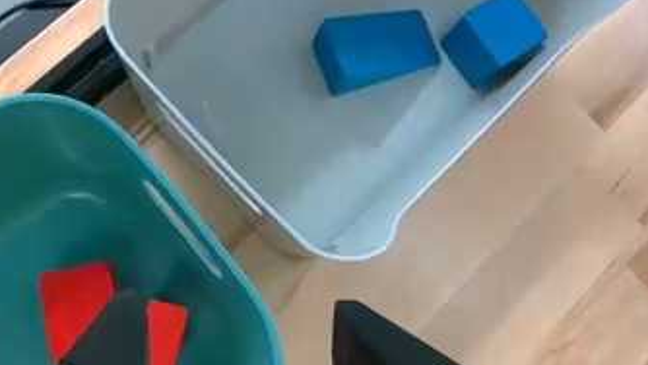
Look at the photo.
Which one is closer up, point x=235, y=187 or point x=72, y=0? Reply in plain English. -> Comparing point x=235, y=187 with point x=72, y=0, the nearer to the camera is point x=235, y=187.
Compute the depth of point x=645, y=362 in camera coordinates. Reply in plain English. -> The picture puts point x=645, y=362 at a depth of 32.2 centimeters.
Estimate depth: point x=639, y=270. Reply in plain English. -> Seen from the camera, point x=639, y=270 lies at a depth of 33.2 centimeters.
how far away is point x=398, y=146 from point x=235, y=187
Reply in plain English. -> A straight line from point x=235, y=187 to point x=398, y=146 would be 10.6 centimeters long.
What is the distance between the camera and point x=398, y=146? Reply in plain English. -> The distance between the lens and point x=398, y=146 is 31.6 centimeters.
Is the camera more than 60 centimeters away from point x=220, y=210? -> No
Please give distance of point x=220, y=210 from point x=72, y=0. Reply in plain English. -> The straight-line distance between point x=220, y=210 and point x=72, y=0 is 45.6 centimeters.
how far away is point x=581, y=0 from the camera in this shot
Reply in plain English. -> Point x=581, y=0 appears at a camera distance of 30.3 centimeters.
